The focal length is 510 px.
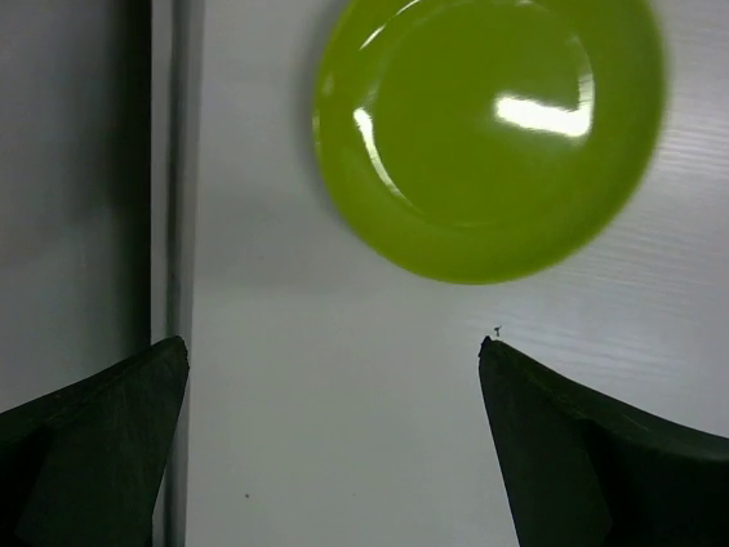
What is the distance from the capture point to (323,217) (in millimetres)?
245

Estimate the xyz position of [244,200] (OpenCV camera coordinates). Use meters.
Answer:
(-0.058, -0.035, 0.242)

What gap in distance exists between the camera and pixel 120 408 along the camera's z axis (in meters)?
0.105

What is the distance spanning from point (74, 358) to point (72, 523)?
226mm

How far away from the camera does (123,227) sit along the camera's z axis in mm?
283

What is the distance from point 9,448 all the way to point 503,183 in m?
0.210

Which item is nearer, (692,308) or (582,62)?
(582,62)

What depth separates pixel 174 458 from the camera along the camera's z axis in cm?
31.5

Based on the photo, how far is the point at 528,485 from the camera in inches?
4.28

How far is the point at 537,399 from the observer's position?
104mm

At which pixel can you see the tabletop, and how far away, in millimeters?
(324, 467), 306 millimeters

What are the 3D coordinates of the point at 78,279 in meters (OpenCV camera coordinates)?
(-0.156, 0.003, 0.271)

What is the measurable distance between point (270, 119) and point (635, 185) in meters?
0.166

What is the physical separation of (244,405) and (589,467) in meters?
0.237

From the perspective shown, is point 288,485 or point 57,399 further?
point 288,485

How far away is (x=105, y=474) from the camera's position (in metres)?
0.098

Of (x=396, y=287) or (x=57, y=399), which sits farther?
(x=396, y=287)

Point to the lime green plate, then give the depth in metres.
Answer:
(489, 125), 0.224 metres

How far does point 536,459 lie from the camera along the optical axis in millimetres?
104
